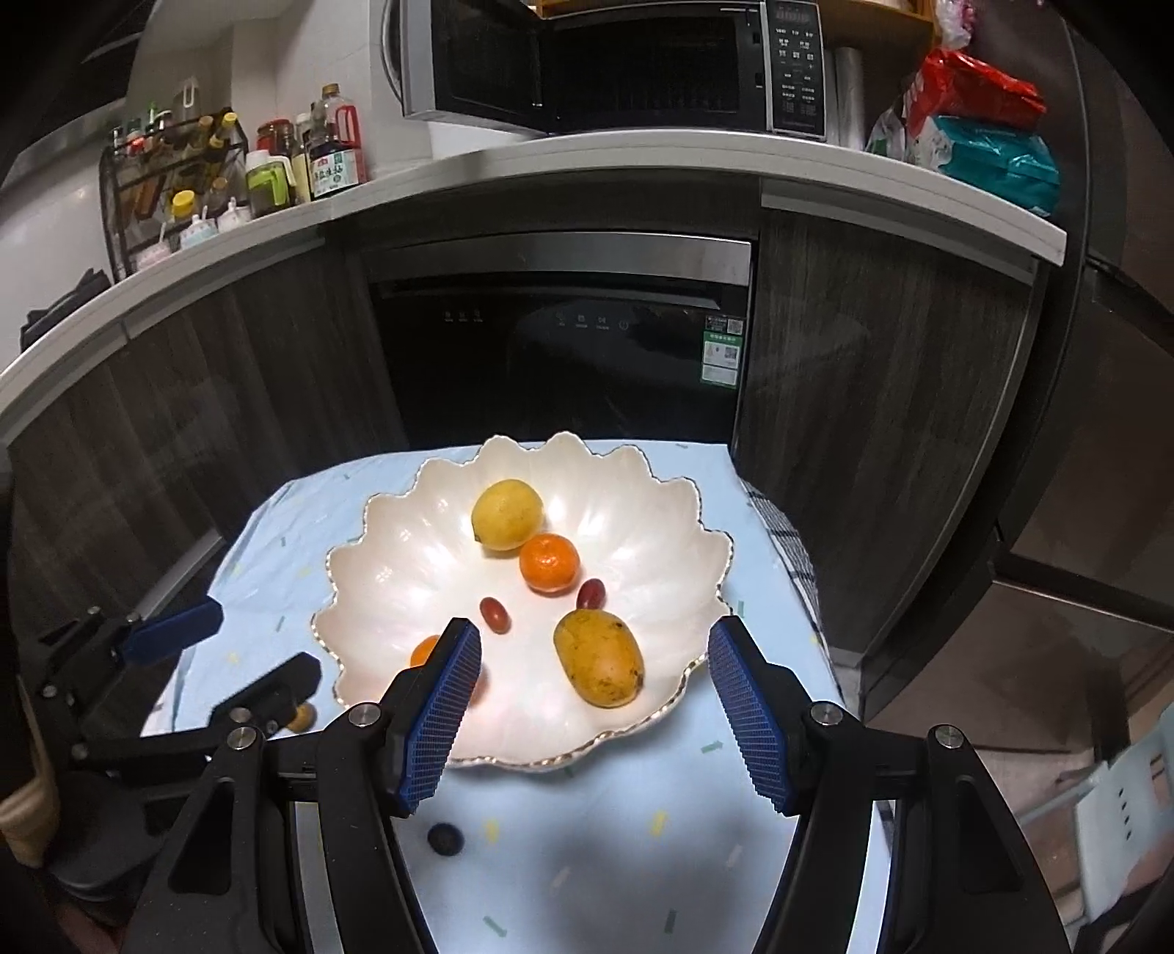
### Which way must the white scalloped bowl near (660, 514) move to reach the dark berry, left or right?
left

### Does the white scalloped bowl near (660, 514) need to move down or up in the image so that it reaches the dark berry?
down

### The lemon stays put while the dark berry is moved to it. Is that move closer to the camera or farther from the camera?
farther

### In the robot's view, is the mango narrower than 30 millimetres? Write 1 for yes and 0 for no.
0

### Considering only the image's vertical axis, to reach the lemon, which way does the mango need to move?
up

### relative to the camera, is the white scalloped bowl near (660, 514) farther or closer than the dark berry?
farther

